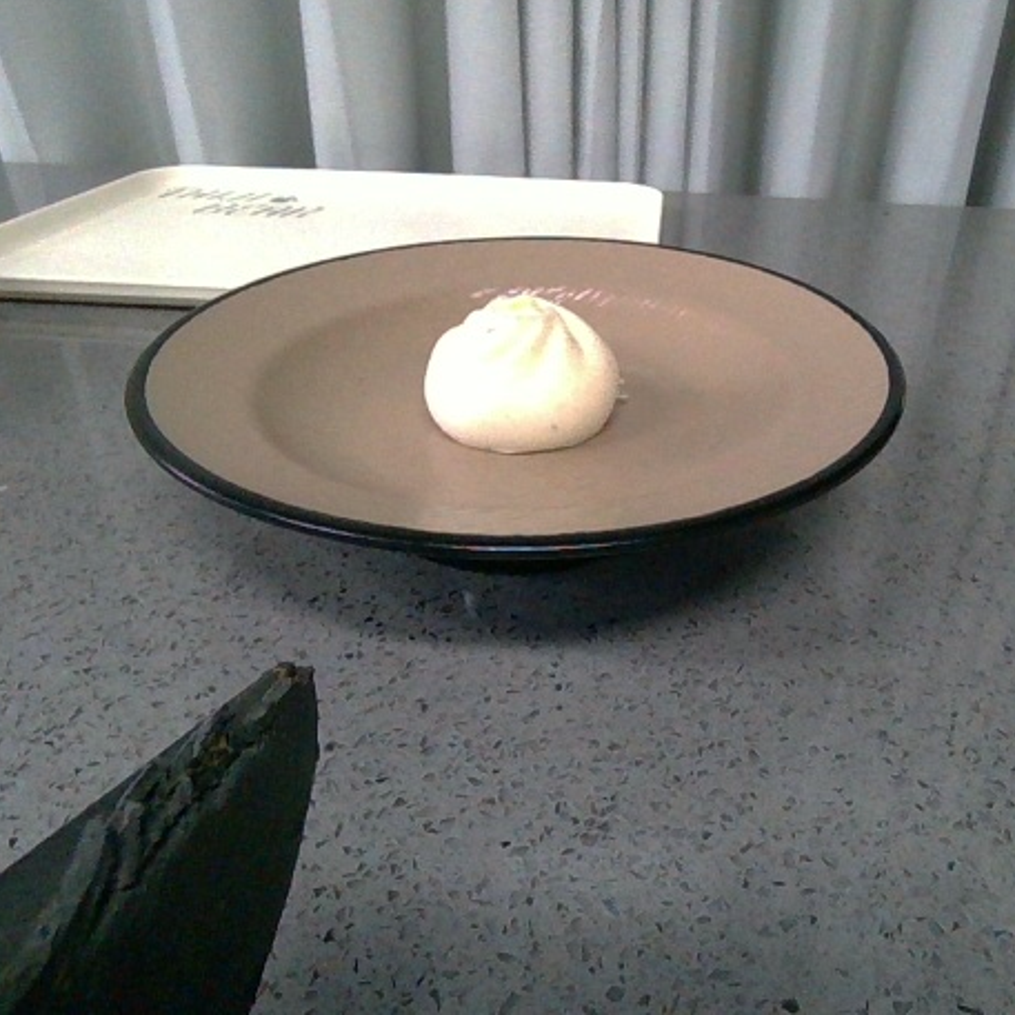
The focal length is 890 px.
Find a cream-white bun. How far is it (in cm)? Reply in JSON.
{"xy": [523, 380], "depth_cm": 24.7}
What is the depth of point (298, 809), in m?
0.099
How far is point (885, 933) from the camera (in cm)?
15.7
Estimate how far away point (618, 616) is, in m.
0.233
